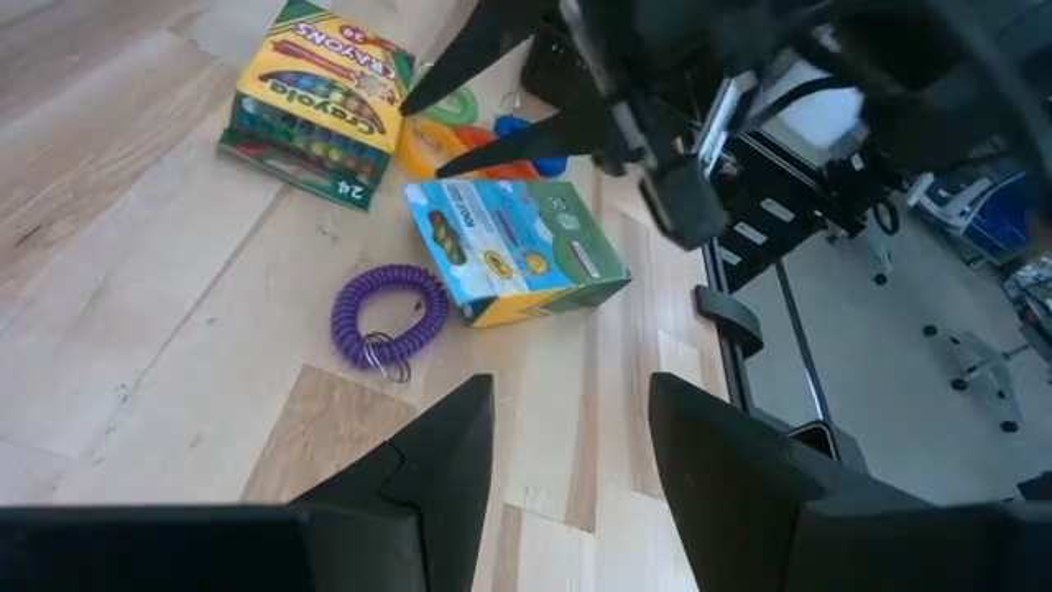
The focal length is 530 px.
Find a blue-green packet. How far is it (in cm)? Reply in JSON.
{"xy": [518, 247], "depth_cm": 26.1}
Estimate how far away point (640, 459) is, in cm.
25.8
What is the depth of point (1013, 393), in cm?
292.9
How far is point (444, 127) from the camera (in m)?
0.321
